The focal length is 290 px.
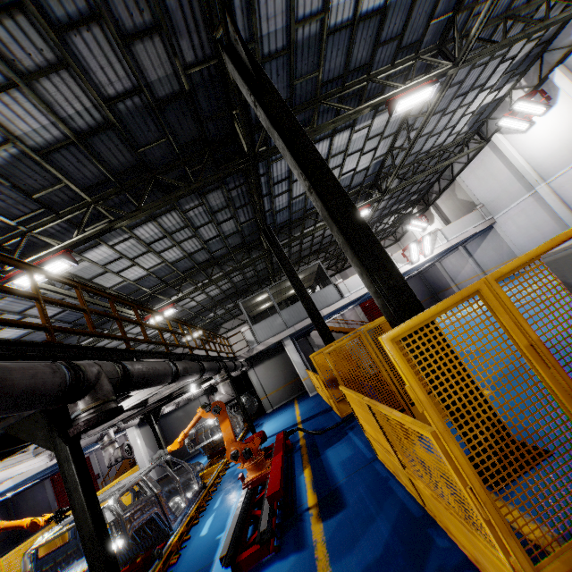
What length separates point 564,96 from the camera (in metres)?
13.4

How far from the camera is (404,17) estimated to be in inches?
320

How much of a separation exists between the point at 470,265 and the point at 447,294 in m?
5.47

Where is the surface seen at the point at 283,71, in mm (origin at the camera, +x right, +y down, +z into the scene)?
(-61, -5827, 7785)

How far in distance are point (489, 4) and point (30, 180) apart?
1296 cm

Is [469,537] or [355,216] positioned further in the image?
[355,216]

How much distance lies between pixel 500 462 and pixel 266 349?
1660 cm

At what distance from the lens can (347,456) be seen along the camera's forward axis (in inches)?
252

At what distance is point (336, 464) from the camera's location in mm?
6301

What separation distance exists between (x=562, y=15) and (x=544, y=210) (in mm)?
9822

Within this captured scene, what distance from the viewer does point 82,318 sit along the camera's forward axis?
1425cm

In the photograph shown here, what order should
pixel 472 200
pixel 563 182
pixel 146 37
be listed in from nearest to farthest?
pixel 146 37, pixel 563 182, pixel 472 200

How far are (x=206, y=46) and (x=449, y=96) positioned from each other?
11836mm

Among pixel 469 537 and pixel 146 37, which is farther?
pixel 146 37

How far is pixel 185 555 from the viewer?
236 inches

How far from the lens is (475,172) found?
19344 mm

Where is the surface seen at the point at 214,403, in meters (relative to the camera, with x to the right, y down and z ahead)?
(-1.90, 3.14, 7.64)

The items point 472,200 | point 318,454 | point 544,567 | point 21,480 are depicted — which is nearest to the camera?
point 544,567

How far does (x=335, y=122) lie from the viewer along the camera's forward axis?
8.88 meters

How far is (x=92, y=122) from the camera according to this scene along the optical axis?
21.4 ft

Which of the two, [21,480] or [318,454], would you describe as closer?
[318,454]

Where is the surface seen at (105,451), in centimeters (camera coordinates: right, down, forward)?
(-641, 587, 1012)

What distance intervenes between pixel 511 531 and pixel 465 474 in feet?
1.43
